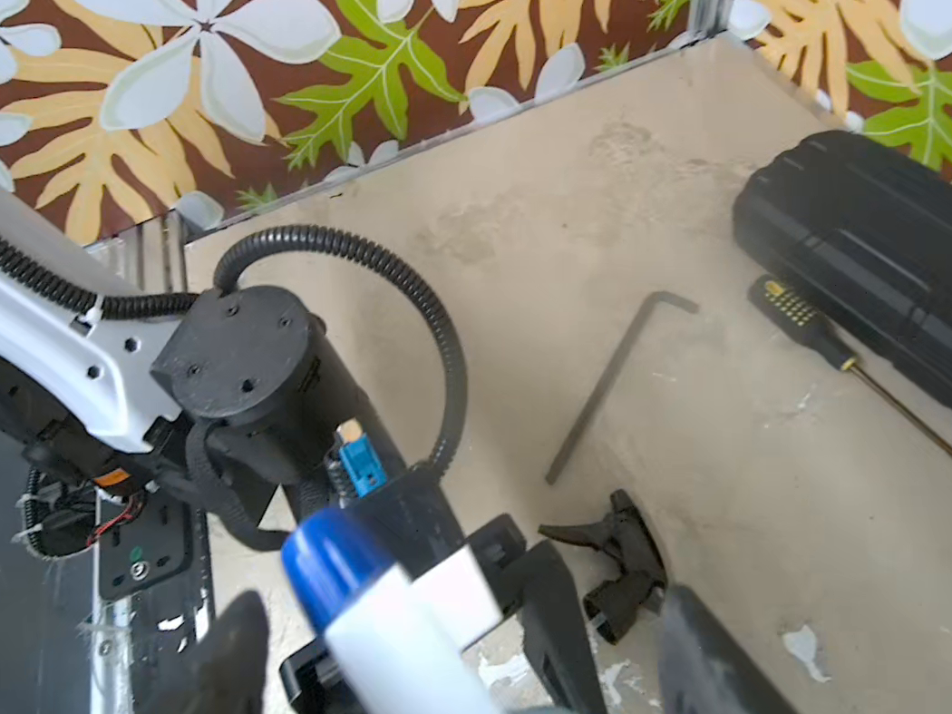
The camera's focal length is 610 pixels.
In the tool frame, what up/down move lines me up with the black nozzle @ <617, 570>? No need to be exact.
Go 0.29 m down.
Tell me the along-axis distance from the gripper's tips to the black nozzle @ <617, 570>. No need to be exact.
That'd be 0.24 m.
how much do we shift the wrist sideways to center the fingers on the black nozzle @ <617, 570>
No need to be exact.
0.11 m right, approximately.
